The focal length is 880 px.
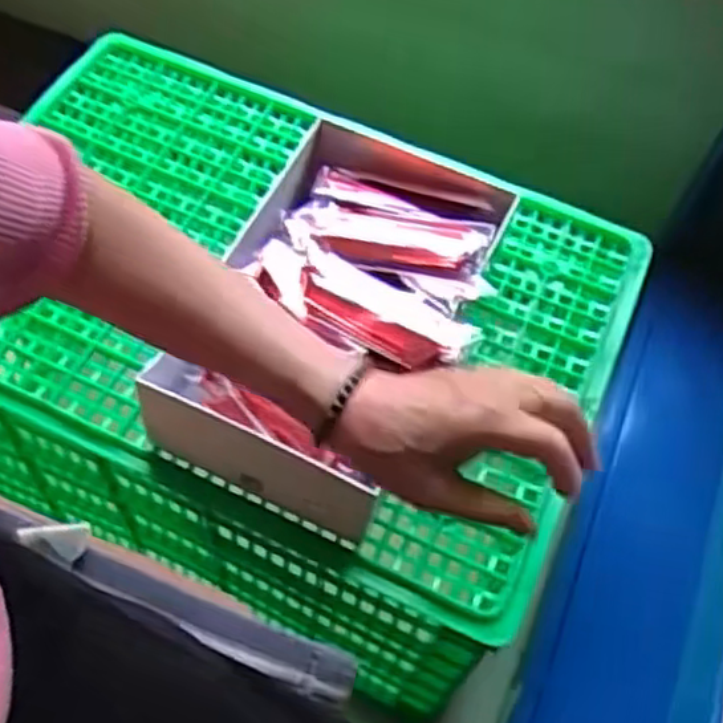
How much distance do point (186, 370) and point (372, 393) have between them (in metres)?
0.321

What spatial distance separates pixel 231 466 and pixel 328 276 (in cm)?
17.5

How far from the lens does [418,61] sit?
156.9 cm

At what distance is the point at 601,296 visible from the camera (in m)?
0.872

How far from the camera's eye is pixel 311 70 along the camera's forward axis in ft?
5.376

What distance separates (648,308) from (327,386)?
832mm

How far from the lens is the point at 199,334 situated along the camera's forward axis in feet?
1.469

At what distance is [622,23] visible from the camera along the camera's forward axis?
3.963 ft

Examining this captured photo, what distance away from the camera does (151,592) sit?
0.596 meters

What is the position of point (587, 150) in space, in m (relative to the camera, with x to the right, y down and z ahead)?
(0.375, -0.352, 1.470)

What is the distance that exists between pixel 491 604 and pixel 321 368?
1.118 feet

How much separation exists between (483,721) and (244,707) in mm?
551

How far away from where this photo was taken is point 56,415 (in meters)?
0.759

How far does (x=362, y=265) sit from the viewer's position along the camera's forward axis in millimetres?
731

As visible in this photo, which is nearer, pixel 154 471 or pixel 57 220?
pixel 57 220

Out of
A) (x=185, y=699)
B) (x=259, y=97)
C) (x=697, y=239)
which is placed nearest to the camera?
(x=185, y=699)

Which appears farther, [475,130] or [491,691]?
[475,130]

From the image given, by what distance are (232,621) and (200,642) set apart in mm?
25

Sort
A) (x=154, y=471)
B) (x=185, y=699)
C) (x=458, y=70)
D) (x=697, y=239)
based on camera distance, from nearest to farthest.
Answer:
(x=185, y=699) → (x=154, y=471) → (x=697, y=239) → (x=458, y=70)

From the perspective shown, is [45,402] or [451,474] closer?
[451,474]

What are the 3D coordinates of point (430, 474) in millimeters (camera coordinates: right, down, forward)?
(33, 55, 431)

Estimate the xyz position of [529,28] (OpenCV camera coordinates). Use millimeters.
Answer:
(257, -509, 1341)

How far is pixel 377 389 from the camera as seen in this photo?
447 millimetres
